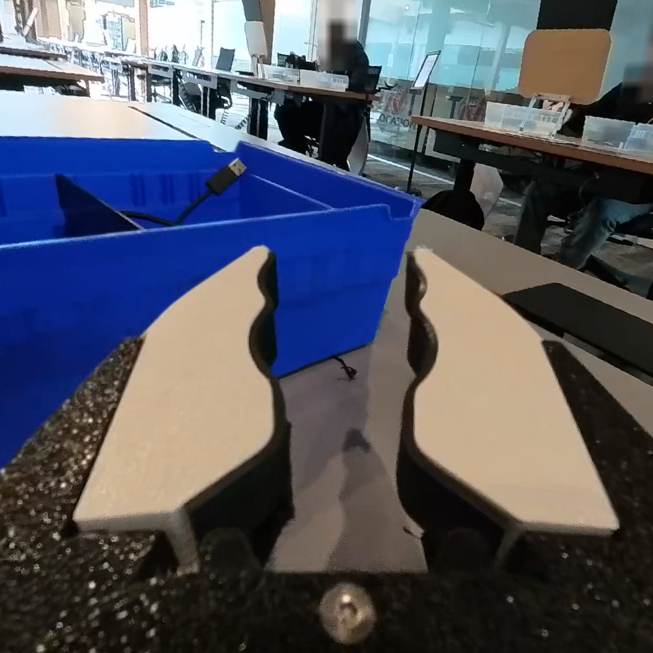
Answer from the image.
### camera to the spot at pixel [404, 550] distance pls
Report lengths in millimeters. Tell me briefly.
Looks like 191 millimetres.

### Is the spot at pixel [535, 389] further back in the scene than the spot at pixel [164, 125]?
No.

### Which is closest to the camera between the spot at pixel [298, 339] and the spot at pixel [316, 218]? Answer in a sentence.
The spot at pixel [316, 218] is the nearer one.

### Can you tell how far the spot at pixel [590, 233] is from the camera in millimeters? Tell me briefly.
Maybe 1928 millimetres.

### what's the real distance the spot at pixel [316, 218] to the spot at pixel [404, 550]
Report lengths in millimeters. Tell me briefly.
approx 148 millimetres

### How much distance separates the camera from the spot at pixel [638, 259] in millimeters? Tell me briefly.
3079 millimetres.

